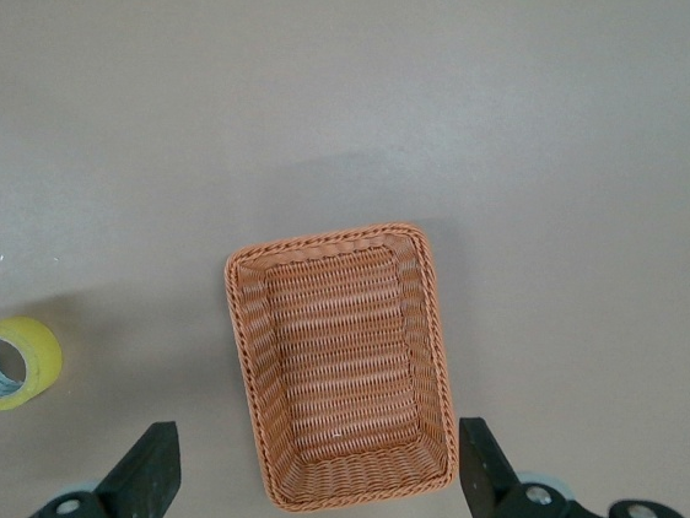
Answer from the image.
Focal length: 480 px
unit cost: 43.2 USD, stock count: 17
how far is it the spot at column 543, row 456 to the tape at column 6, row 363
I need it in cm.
73.4 centimetres.
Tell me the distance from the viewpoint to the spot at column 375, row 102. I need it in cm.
59.3 centimetres.
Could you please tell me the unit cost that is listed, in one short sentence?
The unit cost is 43.2 USD.
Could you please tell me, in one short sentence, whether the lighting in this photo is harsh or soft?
The lighting is soft, with only faint, diffuse shadows.
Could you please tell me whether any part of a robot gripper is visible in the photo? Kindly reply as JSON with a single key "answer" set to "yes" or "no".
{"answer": "yes"}
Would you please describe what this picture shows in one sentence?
The picture shows an empty woven basket on a plain grey surface, with a yellow roll of tape at the left edge and two dark gripper fingers at the bottom.
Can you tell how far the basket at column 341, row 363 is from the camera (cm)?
62.7 centimetres.
